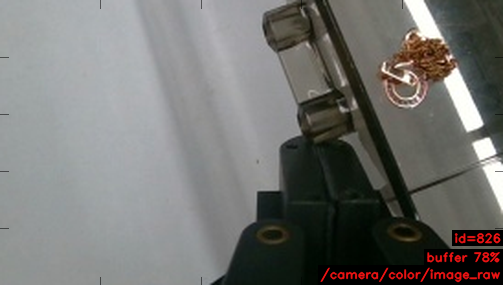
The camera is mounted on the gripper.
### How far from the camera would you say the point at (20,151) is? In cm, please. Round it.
17

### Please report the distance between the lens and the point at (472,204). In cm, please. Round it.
17

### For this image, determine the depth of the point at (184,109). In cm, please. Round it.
18

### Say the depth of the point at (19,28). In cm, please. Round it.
18

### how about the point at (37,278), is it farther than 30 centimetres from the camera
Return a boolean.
false

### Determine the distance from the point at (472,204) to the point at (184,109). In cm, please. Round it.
13

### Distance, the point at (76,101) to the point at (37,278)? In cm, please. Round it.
7

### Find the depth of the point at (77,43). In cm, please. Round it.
18

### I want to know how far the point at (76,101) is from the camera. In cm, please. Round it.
18

